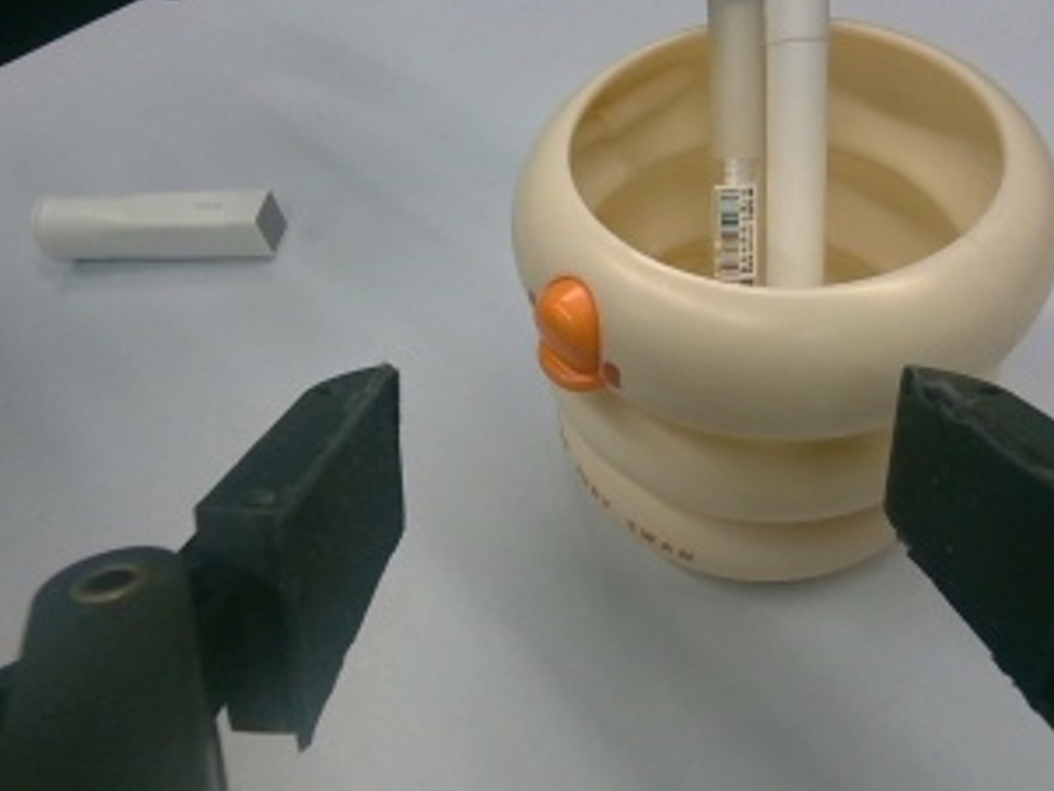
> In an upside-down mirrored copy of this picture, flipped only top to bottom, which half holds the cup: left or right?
right
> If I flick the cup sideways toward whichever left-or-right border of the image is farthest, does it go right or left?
left
